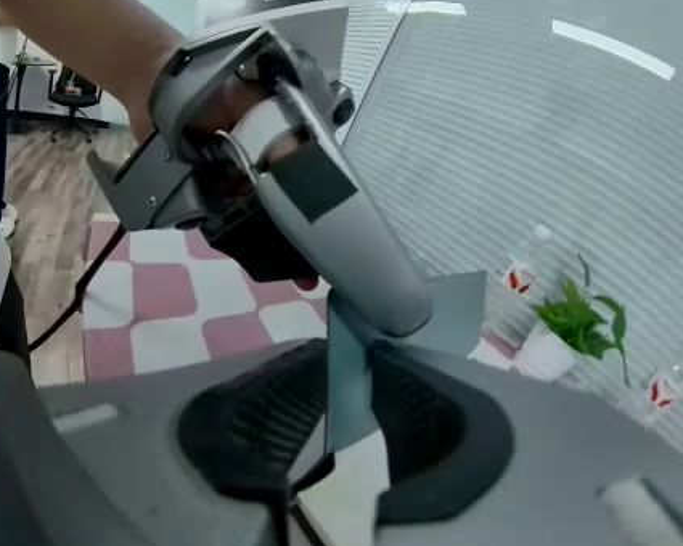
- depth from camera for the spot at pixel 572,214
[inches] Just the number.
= 13.9
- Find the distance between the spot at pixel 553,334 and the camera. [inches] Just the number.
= 12.5
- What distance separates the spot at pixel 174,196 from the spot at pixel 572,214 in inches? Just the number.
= 23.5
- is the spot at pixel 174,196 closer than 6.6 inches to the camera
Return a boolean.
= true
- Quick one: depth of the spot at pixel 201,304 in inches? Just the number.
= 9.6
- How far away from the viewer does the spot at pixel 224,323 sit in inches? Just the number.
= 9.5
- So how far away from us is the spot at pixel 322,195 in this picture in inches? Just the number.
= 3.6
